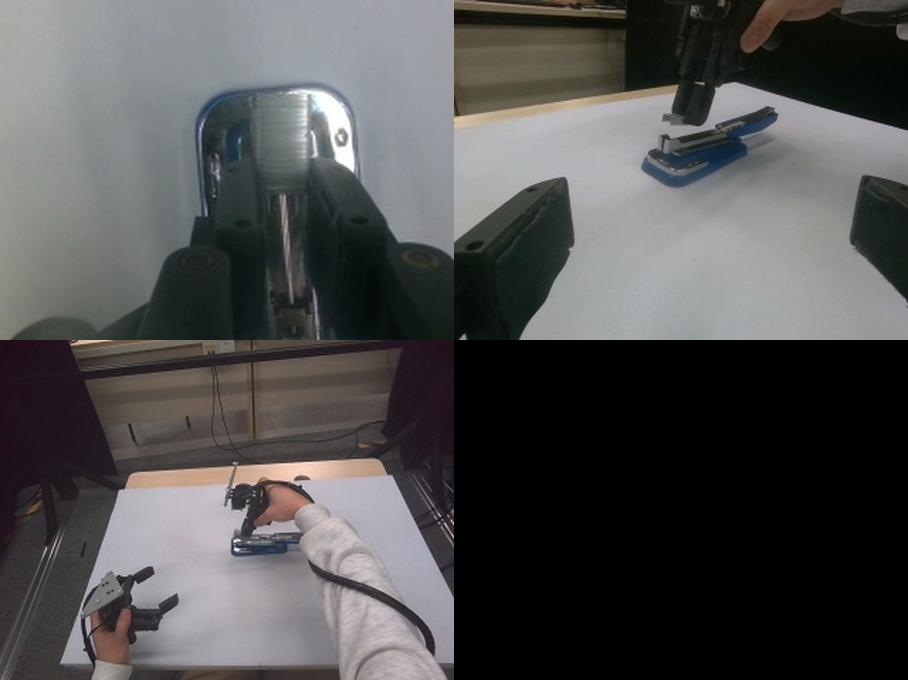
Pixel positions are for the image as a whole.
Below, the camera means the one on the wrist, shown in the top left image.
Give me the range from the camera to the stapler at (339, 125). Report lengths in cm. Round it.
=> around 14 centimeters
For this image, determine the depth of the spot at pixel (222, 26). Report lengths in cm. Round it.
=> around 16 centimeters
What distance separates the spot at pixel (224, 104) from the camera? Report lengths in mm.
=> around 146 millimeters
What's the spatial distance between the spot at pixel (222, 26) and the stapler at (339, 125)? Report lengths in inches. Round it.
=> around 2 inches
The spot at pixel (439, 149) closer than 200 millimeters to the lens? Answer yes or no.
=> yes
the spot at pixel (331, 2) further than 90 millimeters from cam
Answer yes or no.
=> yes
